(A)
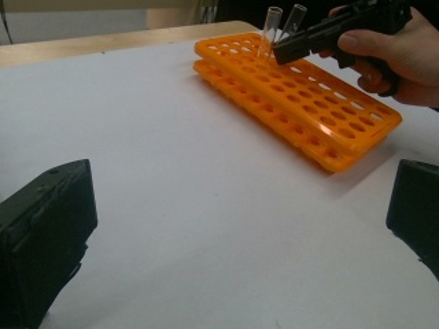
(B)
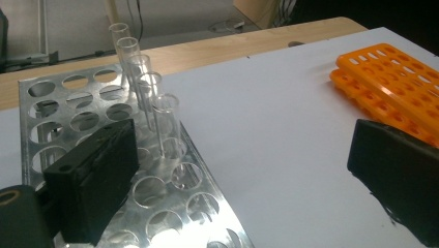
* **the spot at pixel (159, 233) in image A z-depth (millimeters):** 225
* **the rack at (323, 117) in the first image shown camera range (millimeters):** 309
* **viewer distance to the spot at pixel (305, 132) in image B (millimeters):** 280
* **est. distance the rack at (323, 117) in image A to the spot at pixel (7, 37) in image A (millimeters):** 1593
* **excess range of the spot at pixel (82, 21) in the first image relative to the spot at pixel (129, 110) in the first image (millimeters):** 1758
